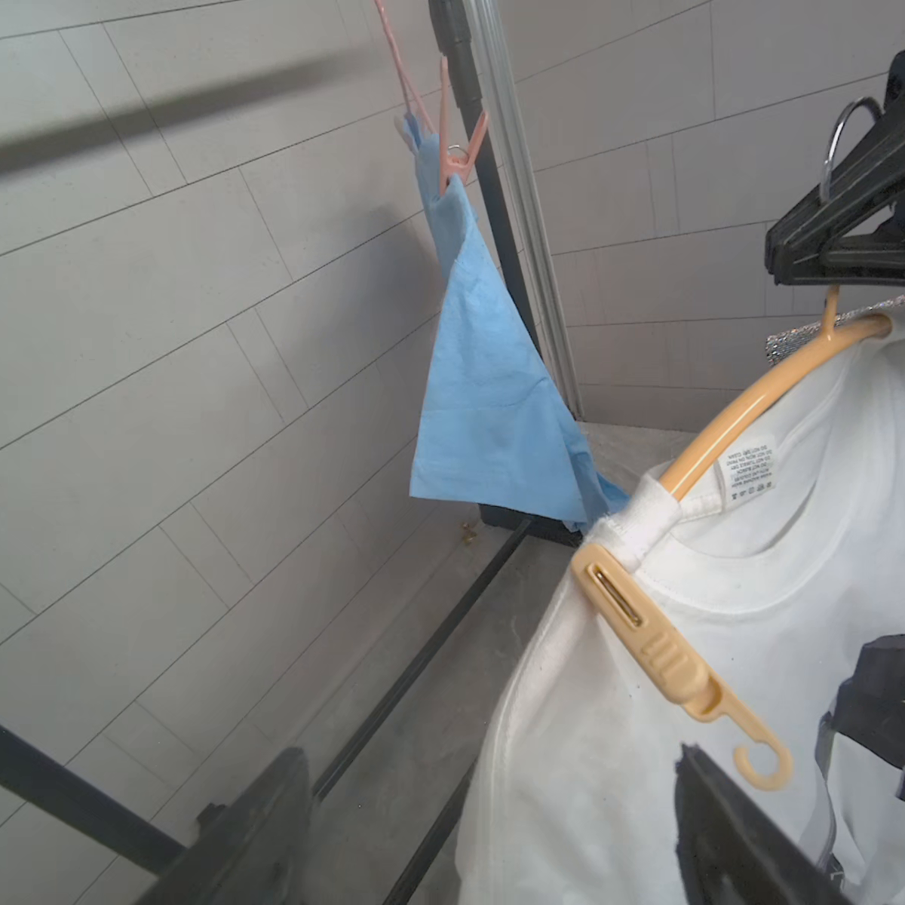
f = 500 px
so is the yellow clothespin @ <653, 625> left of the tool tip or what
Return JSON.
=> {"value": false}
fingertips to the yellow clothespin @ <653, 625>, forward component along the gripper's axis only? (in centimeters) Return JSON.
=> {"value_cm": 5.2}
